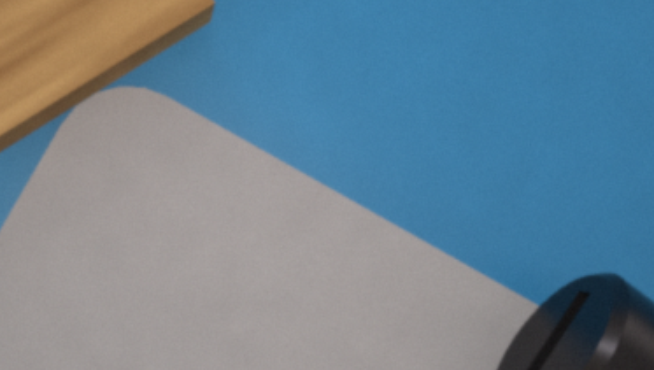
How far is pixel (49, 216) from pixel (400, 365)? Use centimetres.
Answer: approx. 6.2 centimeters
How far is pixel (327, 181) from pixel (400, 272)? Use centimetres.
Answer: approx. 2.0 centimeters
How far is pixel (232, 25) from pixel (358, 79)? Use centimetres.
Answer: approx. 2.3 centimeters
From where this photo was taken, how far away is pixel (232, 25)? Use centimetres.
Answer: approx. 15.4 centimeters
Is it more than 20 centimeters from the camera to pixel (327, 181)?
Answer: no
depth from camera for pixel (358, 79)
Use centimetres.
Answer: approx. 15.8 centimeters
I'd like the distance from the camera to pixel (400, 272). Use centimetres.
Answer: approx. 15.5 centimeters
